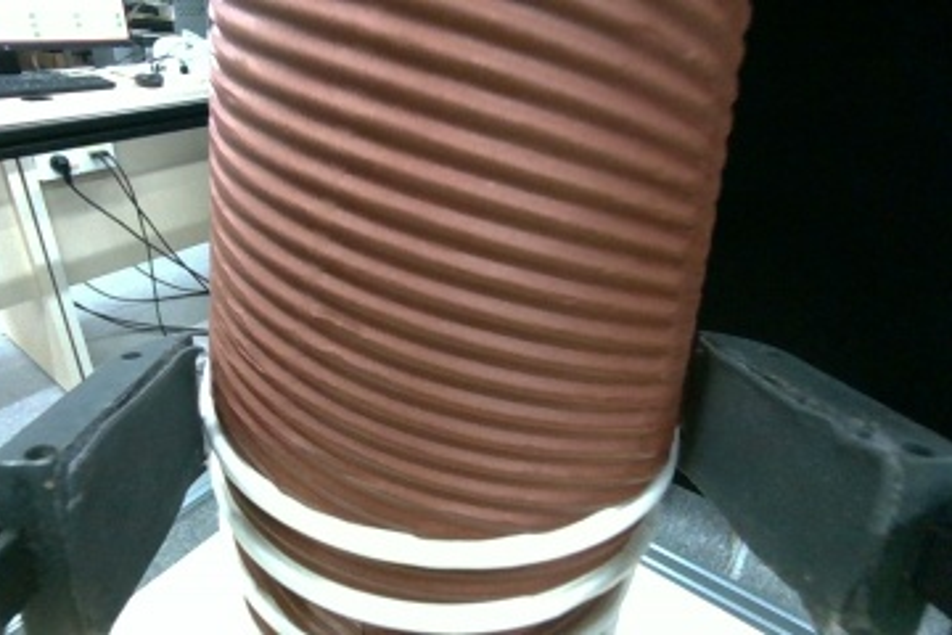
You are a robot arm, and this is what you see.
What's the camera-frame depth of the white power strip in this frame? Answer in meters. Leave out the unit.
1.268
